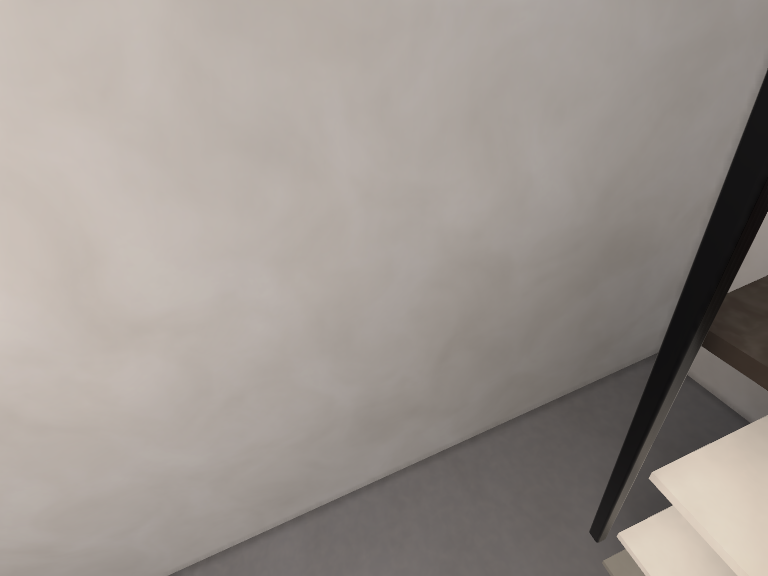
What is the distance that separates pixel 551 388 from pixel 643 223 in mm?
927

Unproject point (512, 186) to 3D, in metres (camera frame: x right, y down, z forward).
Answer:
(0.391, -0.309, 1.067)

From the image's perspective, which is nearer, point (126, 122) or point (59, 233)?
point (126, 122)

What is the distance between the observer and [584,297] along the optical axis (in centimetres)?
148.7

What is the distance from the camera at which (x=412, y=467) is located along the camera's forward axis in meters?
1.827

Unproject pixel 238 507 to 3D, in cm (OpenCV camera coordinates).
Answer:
(-65.3, 98.5, 157.4)

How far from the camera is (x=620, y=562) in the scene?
3.569 ft

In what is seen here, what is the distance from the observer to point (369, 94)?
0.808m

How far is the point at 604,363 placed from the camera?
73.37 inches

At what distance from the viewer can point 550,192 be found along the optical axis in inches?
44.22

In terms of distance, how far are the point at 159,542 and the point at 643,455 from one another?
1.905 m

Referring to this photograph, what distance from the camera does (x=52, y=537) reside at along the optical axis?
131.3 centimetres

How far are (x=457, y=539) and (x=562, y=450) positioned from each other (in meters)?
0.655

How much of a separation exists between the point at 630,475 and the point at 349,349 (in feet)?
2.761

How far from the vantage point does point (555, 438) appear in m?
1.767

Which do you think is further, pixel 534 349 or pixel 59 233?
pixel 534 349

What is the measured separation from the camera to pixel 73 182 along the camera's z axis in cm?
73.1

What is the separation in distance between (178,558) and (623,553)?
186.5 centimetres

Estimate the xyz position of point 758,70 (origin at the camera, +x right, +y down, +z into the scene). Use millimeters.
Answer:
(1179, -685, 1105)

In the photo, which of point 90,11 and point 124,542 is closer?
point 90,11

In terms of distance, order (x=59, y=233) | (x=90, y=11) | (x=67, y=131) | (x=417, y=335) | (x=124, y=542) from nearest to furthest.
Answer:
(x=90, y=11) < (x=67, y=131) < (x=59, y=233) < (x=417, y=335) < (x=124, y=542)

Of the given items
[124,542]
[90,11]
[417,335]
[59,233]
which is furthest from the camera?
[124,542]

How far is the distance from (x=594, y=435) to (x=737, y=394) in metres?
0.650
